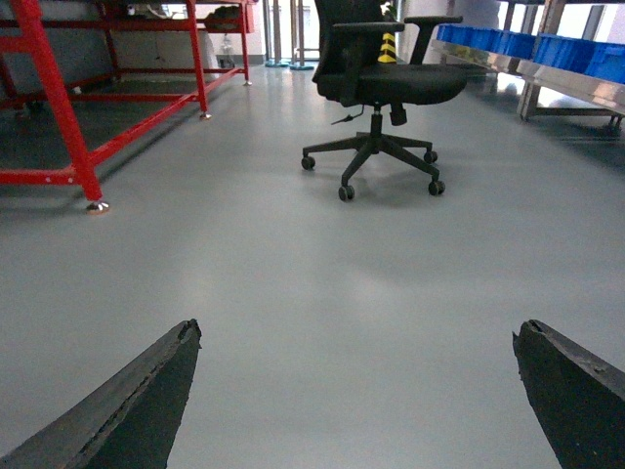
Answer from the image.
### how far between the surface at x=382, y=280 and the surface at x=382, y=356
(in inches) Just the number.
10.7

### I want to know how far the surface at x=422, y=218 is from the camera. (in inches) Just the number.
54.6

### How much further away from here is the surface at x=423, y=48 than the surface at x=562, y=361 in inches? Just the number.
62.8

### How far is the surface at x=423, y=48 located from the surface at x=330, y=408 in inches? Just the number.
61.1

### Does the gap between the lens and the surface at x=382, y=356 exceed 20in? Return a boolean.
True

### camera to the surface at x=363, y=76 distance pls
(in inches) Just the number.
53.5

